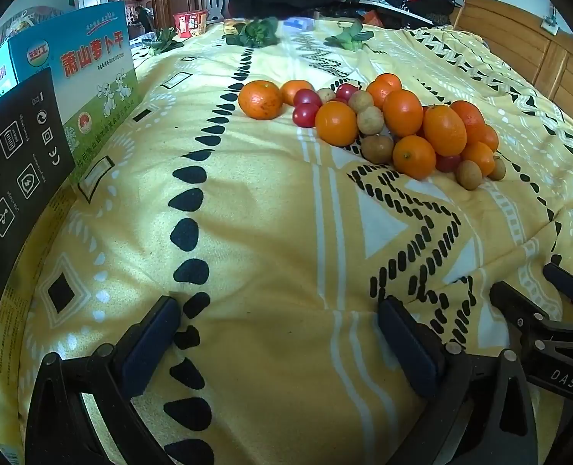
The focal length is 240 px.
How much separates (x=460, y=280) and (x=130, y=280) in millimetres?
170

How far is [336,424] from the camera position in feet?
0.200

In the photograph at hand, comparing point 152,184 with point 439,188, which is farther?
point 439,188

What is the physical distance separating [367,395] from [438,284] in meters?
0.068

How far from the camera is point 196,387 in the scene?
71mm

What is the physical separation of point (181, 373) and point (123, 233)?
0.079 meters

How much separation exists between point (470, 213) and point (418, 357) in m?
0.123

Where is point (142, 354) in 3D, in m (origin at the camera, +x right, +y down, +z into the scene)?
(-0.051, 0.044, 0.064)

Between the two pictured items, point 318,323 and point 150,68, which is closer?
point 318,323

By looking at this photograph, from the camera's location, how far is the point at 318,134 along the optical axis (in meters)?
0.180

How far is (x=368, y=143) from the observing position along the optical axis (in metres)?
0.165

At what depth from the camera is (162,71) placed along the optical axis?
274 millimetres

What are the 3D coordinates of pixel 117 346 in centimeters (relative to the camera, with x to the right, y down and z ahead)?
(-6.0, 4.1, 6.0)

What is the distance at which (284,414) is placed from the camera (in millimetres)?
64

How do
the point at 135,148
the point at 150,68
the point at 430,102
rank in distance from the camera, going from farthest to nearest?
the point at 150,68, the point at 430,102, the point at 135,148

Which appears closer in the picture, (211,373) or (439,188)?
(211,373)

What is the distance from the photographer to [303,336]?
0.277ft

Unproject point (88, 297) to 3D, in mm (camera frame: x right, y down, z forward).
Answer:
(-100, 33, 84)

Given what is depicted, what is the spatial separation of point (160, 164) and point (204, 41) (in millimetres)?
609

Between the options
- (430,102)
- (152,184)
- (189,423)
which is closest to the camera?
(189,423)

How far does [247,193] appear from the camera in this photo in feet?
0.394

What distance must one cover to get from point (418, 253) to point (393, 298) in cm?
3.3

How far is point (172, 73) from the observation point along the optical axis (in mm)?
257
